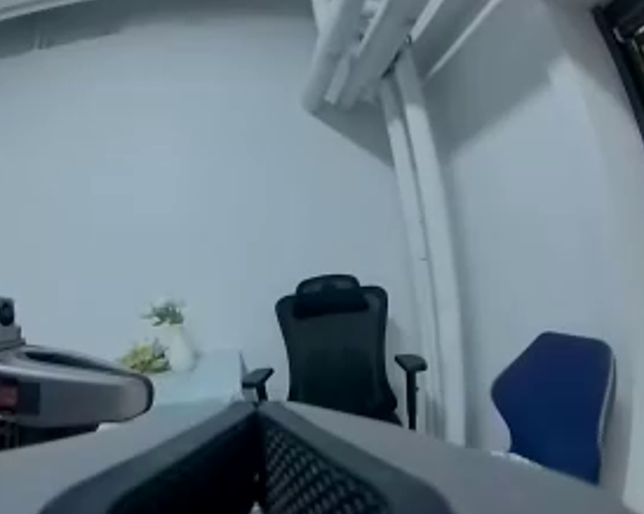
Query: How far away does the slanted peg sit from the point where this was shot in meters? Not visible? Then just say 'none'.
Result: none
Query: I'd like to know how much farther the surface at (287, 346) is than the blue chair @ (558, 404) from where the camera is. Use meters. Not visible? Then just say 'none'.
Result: About 0.8 meters further away.
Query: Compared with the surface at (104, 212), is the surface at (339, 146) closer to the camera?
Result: no
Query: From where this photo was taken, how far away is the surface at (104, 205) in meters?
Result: I'd estimate 1.6 meters.
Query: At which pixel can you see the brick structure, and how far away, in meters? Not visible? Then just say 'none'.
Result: none
